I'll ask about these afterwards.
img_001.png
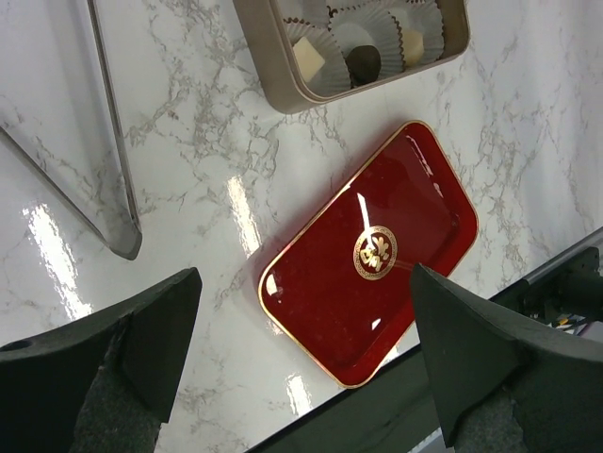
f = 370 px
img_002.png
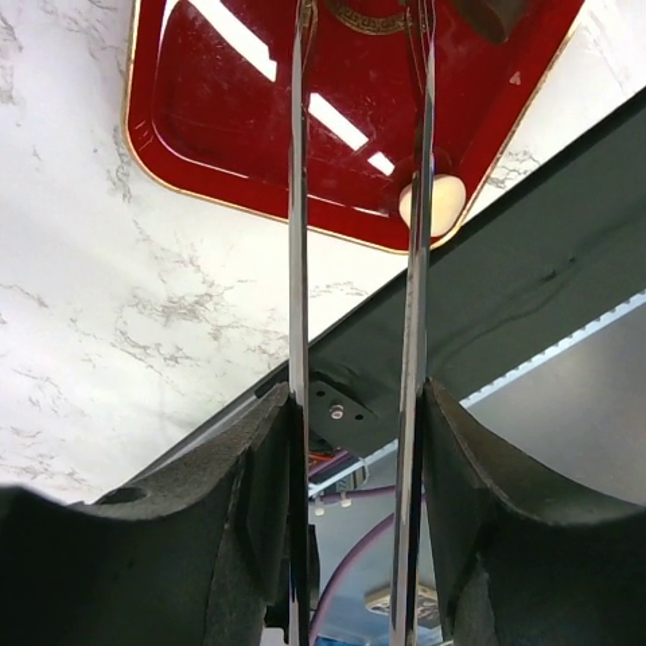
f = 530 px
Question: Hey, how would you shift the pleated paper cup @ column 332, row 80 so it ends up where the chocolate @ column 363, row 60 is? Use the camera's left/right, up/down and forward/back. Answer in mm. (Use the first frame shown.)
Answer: right by 28; up by 21; forward by 9

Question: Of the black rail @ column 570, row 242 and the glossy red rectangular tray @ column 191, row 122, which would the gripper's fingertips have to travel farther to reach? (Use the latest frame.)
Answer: black rail

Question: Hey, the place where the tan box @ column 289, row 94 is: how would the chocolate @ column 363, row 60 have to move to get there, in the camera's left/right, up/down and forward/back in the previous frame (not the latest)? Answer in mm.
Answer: left by 61; down by 46; back by 44

